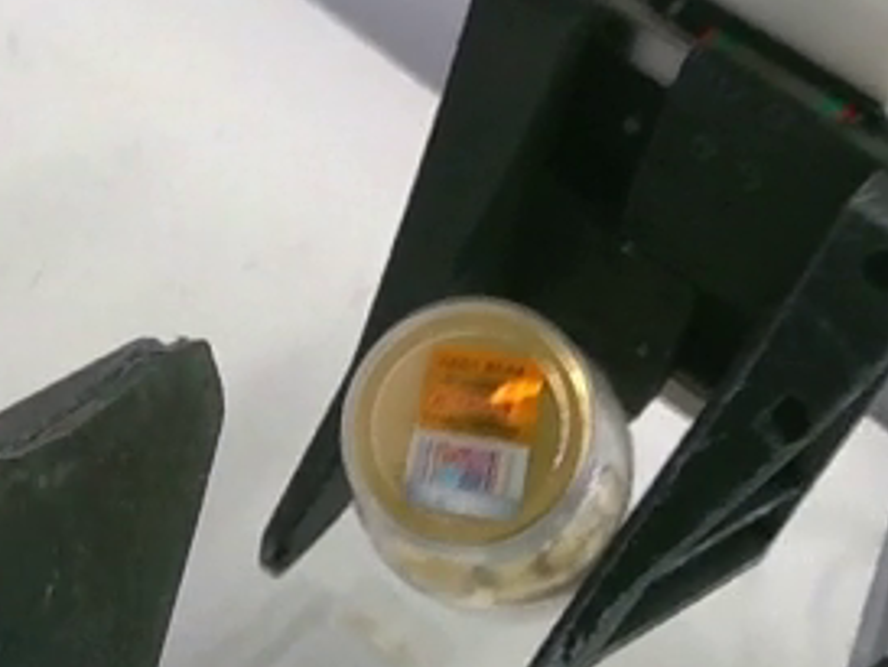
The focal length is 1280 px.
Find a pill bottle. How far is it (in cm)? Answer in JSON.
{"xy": [486, 431], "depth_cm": 19.6}
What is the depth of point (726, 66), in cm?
22.7
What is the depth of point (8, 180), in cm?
50.5
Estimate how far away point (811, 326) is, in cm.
21.9
